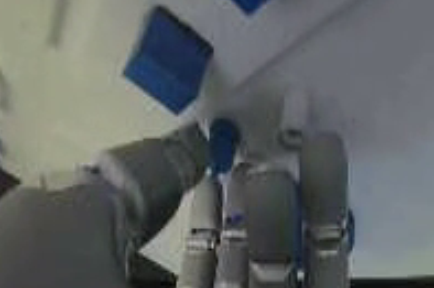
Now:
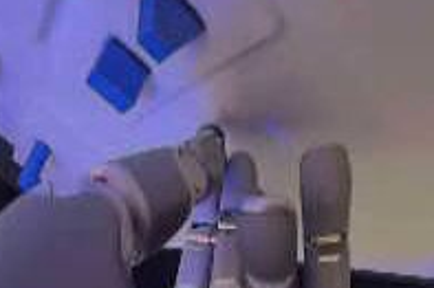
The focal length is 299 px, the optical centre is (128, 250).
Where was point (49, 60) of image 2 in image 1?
[67, 68]
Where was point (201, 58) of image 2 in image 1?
[294, 14]
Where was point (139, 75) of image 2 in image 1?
[199, 56]
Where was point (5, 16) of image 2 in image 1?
[7, 17]
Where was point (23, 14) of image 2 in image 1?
[29, 6]
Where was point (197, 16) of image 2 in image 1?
out of view
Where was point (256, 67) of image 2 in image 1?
[359, 26]
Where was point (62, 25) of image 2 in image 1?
[82, 11]
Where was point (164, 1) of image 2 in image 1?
out of view
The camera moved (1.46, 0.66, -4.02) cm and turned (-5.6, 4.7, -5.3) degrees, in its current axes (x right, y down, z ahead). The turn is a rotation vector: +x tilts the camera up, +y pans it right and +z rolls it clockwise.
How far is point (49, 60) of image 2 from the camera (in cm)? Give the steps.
In image 1: (67, 68)
Lens distortion: too large to triangulate
Depth: about 15.8 cm
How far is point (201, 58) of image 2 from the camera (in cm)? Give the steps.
In image 1: (294, 14)
Lens distortion: too large to triangulate
Depth: about 10.1 cm
